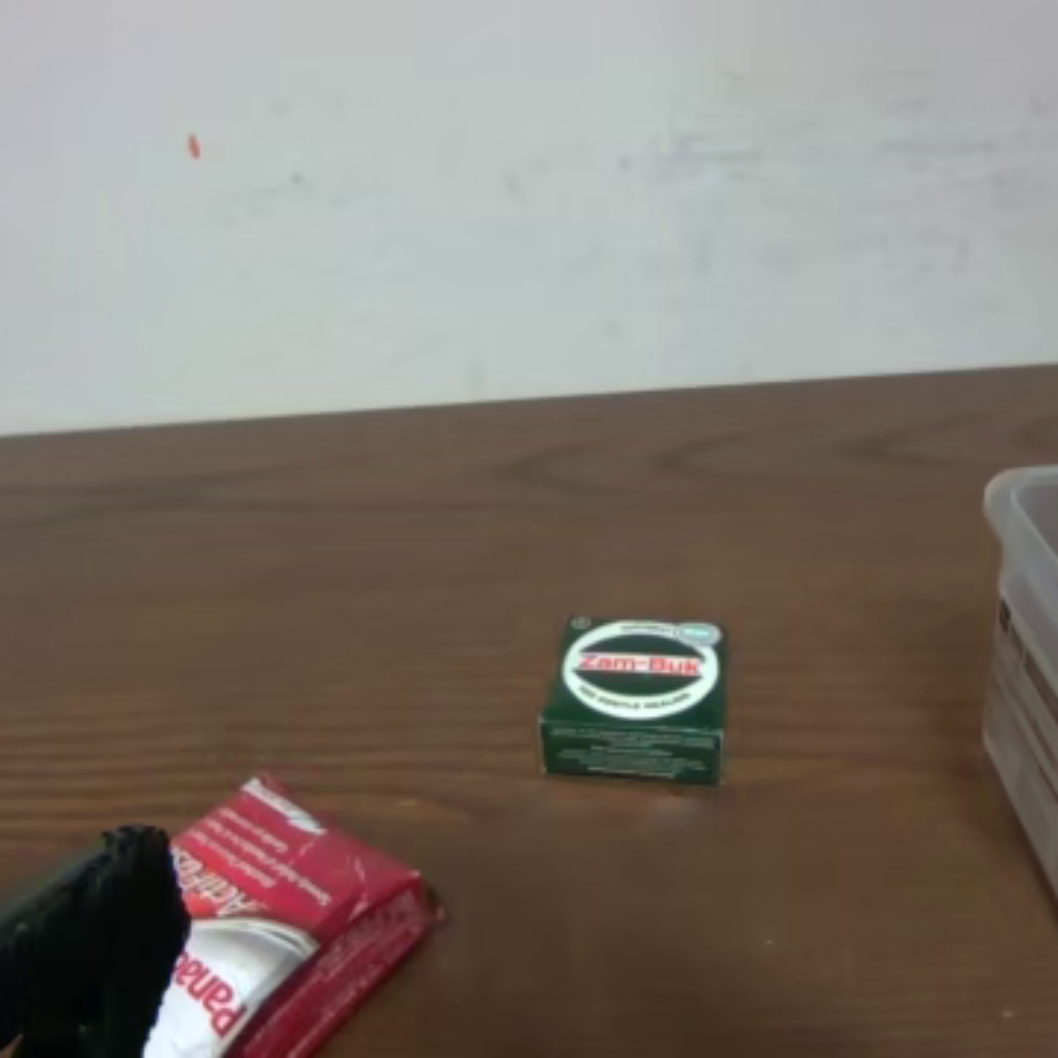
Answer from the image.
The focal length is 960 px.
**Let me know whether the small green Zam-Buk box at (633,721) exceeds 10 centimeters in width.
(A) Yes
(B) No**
B

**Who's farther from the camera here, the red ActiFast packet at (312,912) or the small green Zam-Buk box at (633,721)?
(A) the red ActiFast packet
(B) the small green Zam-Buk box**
B

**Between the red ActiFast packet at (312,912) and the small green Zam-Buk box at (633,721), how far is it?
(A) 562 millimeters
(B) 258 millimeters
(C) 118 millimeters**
C

